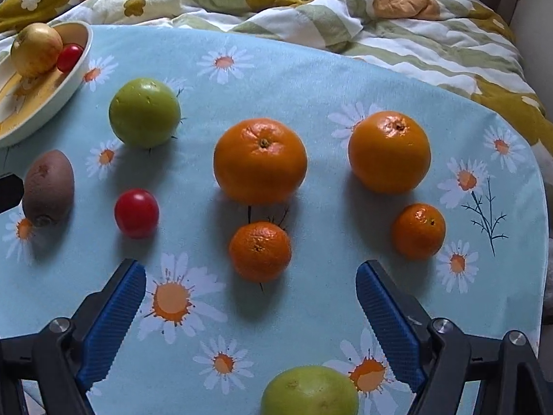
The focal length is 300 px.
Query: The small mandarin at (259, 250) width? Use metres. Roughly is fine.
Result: 0.04 metres.
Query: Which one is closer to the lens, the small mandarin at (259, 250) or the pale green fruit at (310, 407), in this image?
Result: The pale green fruit.
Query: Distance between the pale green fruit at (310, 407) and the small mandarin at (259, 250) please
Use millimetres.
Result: 88 millimetres.
